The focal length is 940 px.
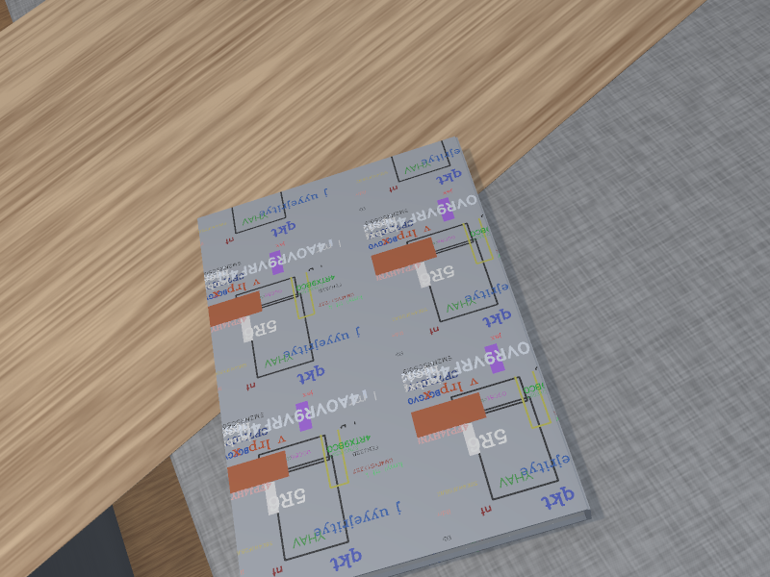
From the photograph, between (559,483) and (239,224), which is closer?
(559,483)

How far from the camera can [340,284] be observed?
0.444m

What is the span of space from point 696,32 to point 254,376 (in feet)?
0.960

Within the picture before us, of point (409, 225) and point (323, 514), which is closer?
point (323, 514)

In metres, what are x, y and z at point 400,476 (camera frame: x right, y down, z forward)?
(0.006, 0.077, 0.384)

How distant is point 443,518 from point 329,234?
15.7 centimetres

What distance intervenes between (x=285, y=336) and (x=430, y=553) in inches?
4.91

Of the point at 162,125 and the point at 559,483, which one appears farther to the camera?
the point at 162,125

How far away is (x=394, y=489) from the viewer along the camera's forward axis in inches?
15.03

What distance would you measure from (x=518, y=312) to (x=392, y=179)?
0.337 feet

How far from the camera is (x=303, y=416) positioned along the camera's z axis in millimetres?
409

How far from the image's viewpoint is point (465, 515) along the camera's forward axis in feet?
1.210

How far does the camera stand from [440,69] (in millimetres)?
523

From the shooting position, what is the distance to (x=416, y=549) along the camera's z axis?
0.366 meters

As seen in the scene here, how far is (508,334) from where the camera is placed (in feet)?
1.341

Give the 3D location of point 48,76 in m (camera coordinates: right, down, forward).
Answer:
(-0.214, -0.135, 0.599)

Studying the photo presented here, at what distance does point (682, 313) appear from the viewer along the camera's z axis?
409mm

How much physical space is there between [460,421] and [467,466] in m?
0.020

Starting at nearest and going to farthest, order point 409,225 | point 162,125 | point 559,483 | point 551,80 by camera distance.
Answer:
1. point 559,483
2. point 409,225
3. point 551,80
4. point 162,125

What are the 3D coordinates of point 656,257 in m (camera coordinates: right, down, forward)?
(0.124, -0.014, 0.427)

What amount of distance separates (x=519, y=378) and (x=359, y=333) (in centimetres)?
7.7

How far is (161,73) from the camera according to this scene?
576mm

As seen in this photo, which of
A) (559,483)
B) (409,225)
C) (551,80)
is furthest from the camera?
(551,80)
